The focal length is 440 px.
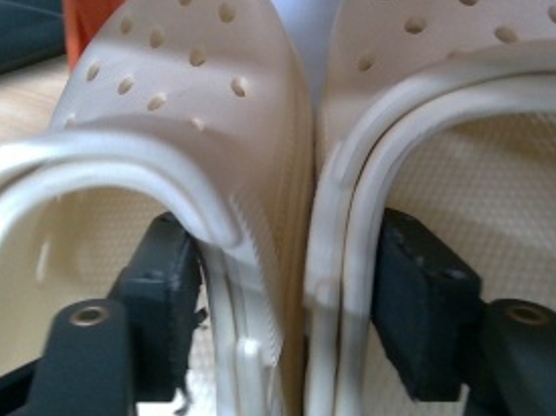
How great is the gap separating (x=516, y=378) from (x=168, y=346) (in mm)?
52

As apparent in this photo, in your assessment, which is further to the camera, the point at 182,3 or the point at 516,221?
the point at 182,3

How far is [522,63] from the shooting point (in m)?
0.08

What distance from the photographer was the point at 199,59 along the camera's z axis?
14.9 cm

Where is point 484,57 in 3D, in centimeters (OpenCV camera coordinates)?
(3.5, -2.6, 7.8)

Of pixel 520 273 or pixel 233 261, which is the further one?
pixel 520 273

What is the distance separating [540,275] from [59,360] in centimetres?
13.3

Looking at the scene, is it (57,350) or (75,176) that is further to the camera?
(75,176)

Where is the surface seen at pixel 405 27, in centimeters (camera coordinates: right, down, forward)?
(3.8, -5.4, 13.6)

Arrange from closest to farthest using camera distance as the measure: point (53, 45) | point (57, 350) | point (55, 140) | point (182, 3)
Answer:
point (57, 350) → point (55, 140) → point (182, 3) → point (53, 45)

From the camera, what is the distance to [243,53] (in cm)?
14.8

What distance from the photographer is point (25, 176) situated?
3.50 inches

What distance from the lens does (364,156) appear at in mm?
84

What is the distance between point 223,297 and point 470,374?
0.150 feet

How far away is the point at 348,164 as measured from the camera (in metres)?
0.08

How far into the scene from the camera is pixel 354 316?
8.9 centimetres

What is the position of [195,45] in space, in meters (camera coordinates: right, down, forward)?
(-0.029, -0.056, 0.151)

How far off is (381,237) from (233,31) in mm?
100

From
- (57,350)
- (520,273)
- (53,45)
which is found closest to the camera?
(57,350)

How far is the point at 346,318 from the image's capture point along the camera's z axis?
89mm

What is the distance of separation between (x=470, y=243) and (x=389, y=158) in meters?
0.07

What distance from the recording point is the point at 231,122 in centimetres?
12.3

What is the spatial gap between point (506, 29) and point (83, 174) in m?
0.12
